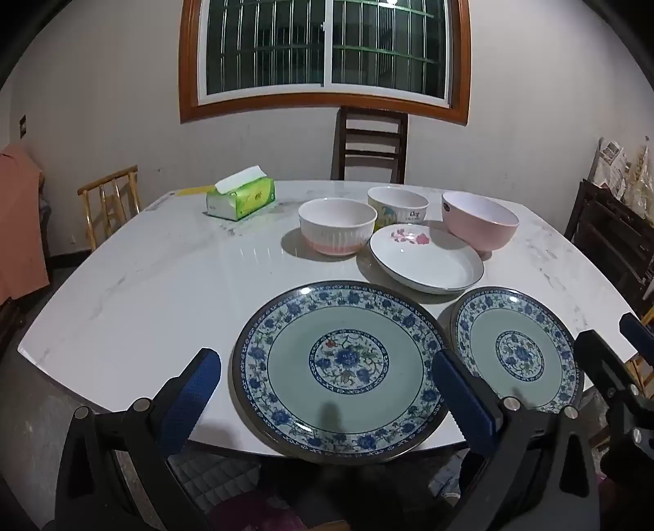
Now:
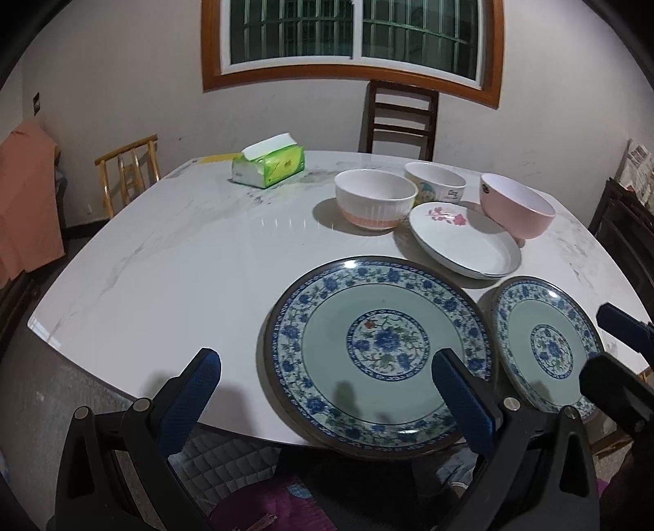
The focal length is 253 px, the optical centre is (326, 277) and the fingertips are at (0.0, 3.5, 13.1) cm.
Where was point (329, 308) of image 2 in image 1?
[292, 330]
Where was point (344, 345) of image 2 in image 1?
[307, 363]
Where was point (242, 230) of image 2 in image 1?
[215, 261]
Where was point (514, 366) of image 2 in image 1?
[476, 374]
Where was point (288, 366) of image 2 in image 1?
[255, 384]
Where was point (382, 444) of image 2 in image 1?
[342, 451]
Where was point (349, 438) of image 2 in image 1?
[310, 446]
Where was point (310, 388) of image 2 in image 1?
[275, 402]
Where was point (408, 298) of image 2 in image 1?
[368, 318]
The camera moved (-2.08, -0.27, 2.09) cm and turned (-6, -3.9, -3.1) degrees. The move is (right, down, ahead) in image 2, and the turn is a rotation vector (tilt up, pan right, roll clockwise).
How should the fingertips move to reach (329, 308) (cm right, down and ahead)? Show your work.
Same point in image 1: (292, 330)
Lens distortion: small
With the camera's turn undone = (292, 330) rotated by (6, 3.9, 3.1) degrees = (308, 301)
Disparity in x = 308 - 329 = -21 px
Pixels from centre = 308 - 326 = -18 px
Depth = (focal length * move right - pixels from centre * move ahead) / disparity = (253 * (-2.08) - (-18) * 2.09) / (-21) = (-526.24 - (-37.62)) / (-21) = -488.62 / (-21) = 23.3 cm
Right of the camera = (x - centre x) * depth / focal length = (329 - 326) * 23.3 / 253 = 0.3 cm
Down from the camera = (y - centre y) * depth / focal length = (308 - 277) * 23.3 / 253 = 2.9 cm
Offset = (right, down, depth) - fingertips = (0.3, 2.9, 23.3) - (0.0, 3.5, 13.1) = (0.3, -0.6, 10.2) cm
Would closing now pinch that exact spot? no
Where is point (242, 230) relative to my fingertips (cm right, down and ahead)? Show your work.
Same point in image 1: (215, 261)
Lens distortion: small
With the camera's turn undone = (215, 261) rotated by (6, 3.9, 3.1) degrees = (235, 229)
Disparity in x = 235 - 242 = -7 px, too small to triangulate
Depth: about 33.9 cm
Right of the camera: about -11.9 cm
Down from the camera: about -6.6 cm
Offset = (right, down, depth) - fingertips = (-11.9, -6.6, 33.9) - (0.0, 3.5, 13.1) = (-11.9, -10.1, 20.8) cm
Would closing now pinch that exact spot? no
